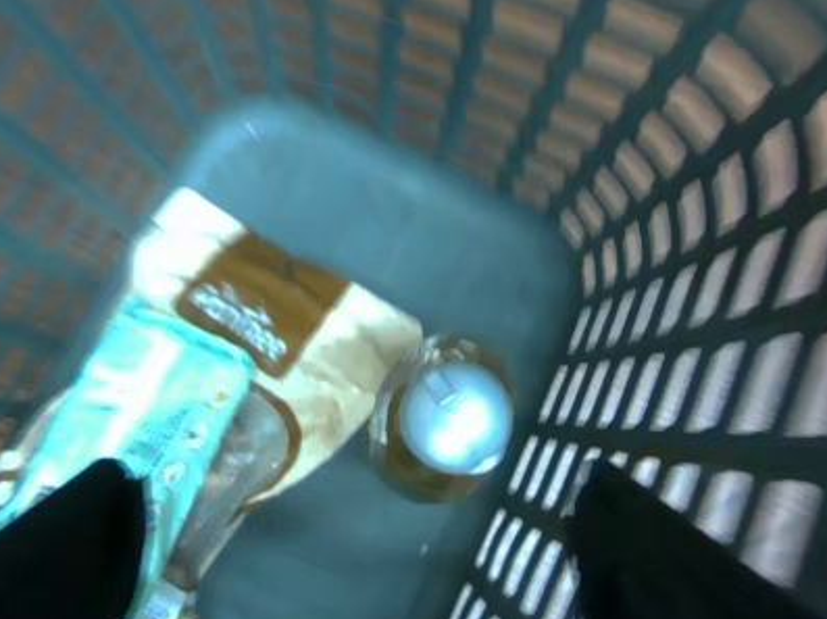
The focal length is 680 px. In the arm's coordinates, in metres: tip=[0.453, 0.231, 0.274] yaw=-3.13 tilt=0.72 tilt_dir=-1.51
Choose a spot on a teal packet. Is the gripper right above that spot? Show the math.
Teal packet: at (151, 405)
Spot straight below the gripper: (353, 454)
Offset right in the picture ≈ -0.091 m
Offset up in the picture ≈ 0.022 m
Picture right, in the arm's axes = (cos(yaw), sin(yaw)) = (cos(-3.13), sin(-3.13)) = (-1.000, -0.012)
Picture up, in the arm's axes = (-sin(yaw), cos(yaw)) = (0.012, -1.000)
Move = offset right × picture right + offset up × picture up = -0.091 × (-1.000, -0.012) + 0.022 × (0.012, -1.000) = (0.091, -0.021) m
New position = tip + move = (0.453, 0.231) + (0.091, -0.021) = (0.544, 0.210) m
Distance to move = √(0.091² + (-0.021)²) = 0.093 m
Lined up (within 0.02 m)? 0.093 ≥ 0.02, so no
